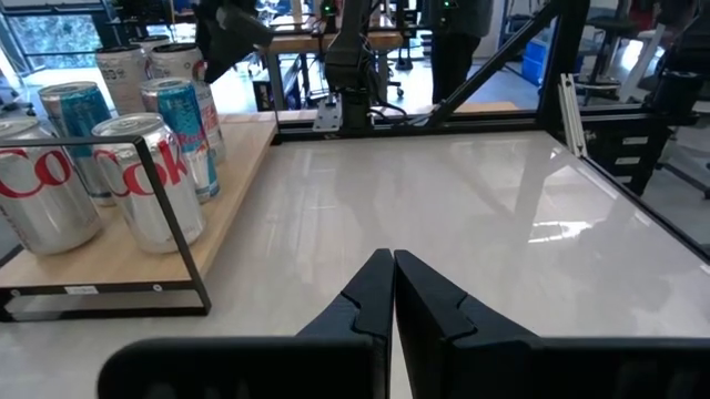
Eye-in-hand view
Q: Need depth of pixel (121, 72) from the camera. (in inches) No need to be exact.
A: The depth is 17in.
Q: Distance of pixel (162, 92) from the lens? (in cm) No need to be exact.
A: The depth is 35cm.
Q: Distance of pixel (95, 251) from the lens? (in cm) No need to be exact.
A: Looks like 35cm.
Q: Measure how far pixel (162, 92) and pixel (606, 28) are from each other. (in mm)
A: My estimate is 3756mm.
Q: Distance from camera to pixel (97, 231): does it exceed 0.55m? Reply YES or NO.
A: NO
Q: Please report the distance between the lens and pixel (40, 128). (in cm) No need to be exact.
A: Pixel (40, 128) sits about 31cm away.
